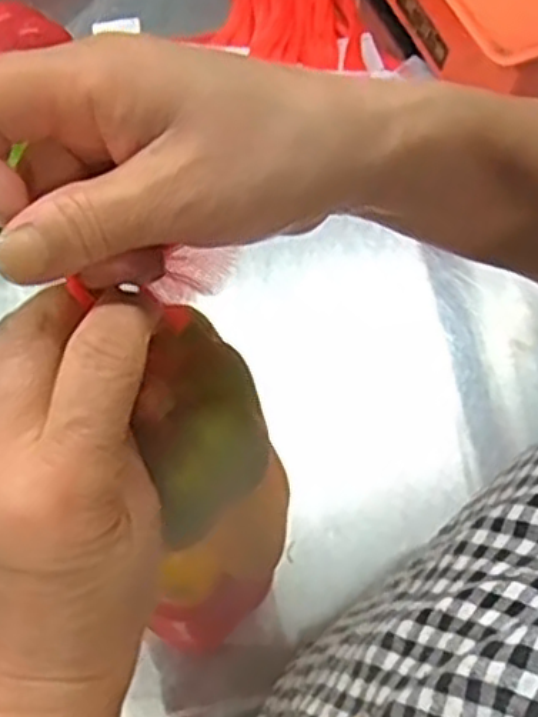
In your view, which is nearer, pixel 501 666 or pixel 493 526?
pixel 501 666

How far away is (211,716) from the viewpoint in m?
0.494

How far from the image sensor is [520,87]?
1.954ft

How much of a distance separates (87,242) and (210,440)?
9.7 cm

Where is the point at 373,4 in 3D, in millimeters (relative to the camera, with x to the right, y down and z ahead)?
(92, -311, 733)

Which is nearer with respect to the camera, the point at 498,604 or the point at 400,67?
the point at 498,604

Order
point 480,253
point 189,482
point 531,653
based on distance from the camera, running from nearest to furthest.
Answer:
point 531,653 < point 189,482 < point 480,253

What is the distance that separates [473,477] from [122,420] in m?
0.364

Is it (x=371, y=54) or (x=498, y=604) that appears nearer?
(x=498, y=604)

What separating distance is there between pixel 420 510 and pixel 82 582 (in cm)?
34.6

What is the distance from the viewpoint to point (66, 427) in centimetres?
22.7

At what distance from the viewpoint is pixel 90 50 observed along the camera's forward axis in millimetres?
228

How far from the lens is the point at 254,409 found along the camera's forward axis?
1.060ft

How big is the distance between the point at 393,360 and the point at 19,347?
353 millimetres

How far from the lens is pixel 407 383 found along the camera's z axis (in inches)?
22.11

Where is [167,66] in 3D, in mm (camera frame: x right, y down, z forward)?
(-28, -80, 229)

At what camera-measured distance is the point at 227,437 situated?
308mm

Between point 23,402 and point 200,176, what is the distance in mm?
79

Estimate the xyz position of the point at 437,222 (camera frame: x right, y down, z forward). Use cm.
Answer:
(6.0, -4.9, 30.5)

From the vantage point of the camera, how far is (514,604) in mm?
219

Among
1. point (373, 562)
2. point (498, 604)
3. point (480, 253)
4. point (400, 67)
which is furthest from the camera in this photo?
point (400, 67)

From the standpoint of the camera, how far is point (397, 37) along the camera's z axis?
2.370ft

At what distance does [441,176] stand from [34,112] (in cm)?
13.0
